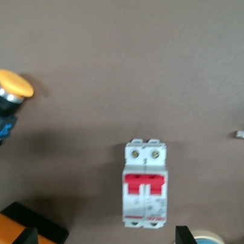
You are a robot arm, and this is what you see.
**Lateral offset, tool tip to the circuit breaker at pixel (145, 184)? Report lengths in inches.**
1.2 in right.

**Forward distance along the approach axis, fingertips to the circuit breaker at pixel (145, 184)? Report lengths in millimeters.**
Around 24 mm.

